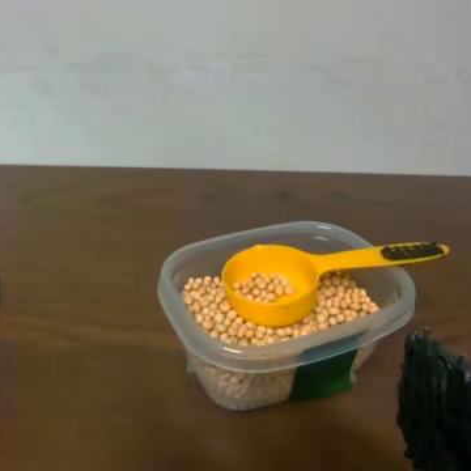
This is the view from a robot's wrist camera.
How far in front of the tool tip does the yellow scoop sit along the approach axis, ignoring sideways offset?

Measured along the approach axis, the fingertips are short of the yellow scoop by 20 centimetres.

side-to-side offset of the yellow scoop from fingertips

For the fingers to line up with the yellow scoop, the hand should shift 6 centimetres right.

